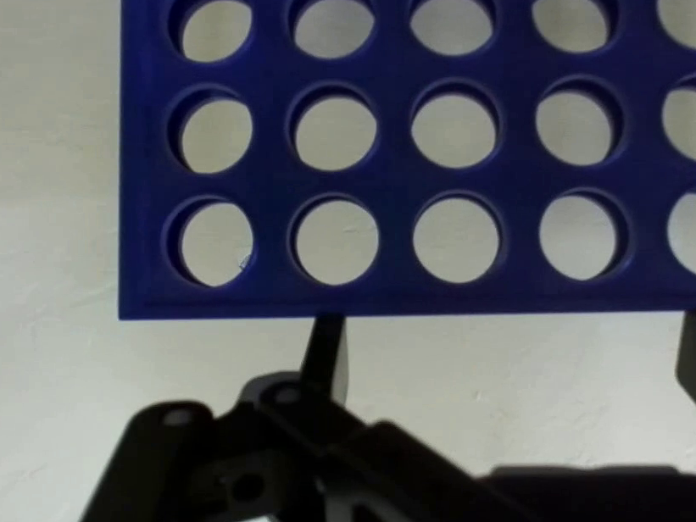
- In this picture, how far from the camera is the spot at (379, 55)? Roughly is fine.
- 18 cm.
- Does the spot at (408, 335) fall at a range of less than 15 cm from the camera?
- No.
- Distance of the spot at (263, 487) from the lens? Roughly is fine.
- 12 cm.
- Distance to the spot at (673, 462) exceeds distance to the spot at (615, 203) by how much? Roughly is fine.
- 16 cm.
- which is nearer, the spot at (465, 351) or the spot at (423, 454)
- The spot at (423, 454).
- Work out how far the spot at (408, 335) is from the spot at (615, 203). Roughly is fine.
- 17 cm.
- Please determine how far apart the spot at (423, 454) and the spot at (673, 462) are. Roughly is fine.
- 30 cm.
